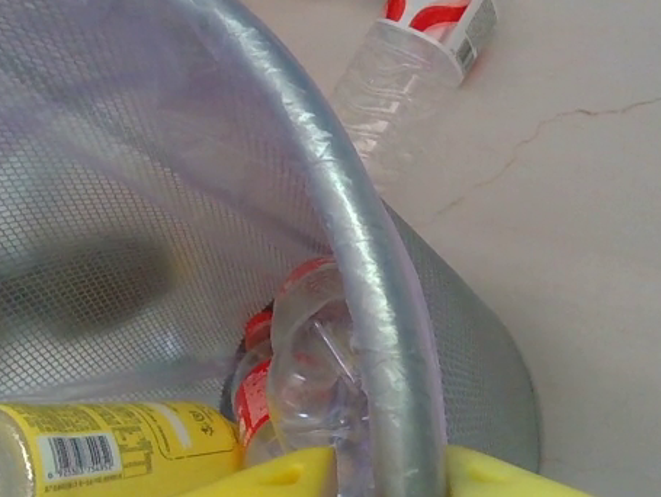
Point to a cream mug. This image doesn't seem to have a cream mug in it.
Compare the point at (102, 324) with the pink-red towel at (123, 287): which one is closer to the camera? There isn't a pink-red towel in this view.
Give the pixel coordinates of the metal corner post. The camera can't see the metal corner post from here.
